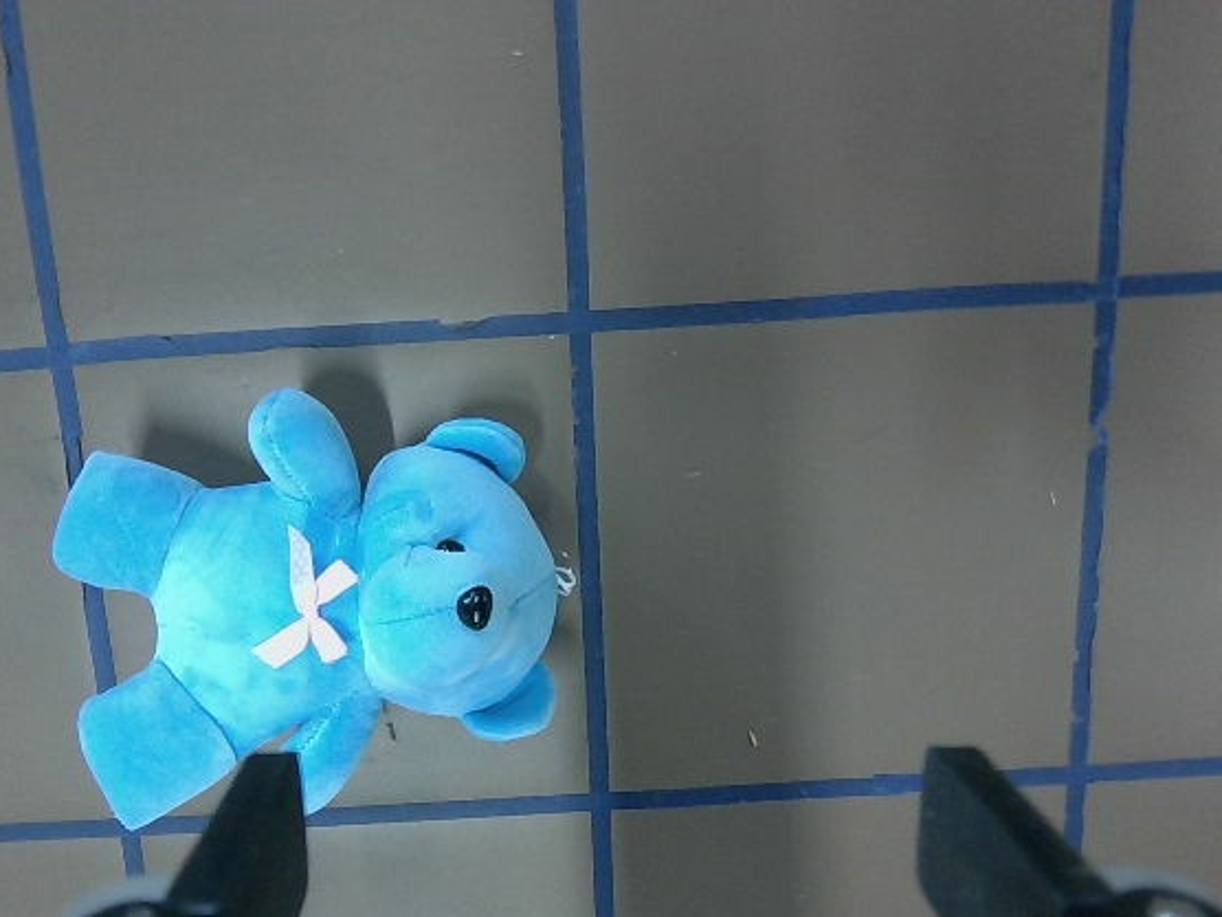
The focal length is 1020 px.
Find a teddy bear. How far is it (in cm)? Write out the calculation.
Pixel: (310, 599)
Opposite edges: (253, 413), (350, 772)
Size in pixels = sqrt((350 - 253)**2 + (772 - 413)**2) = 372 px
Actual size ~ 15.7 cm
Distance = focal length * actual size / size in pixels = 1020 * 15.7 / 372 = 43.0 cm
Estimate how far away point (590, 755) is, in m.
0.493
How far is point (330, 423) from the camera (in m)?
0.424
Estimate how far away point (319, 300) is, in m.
0.461
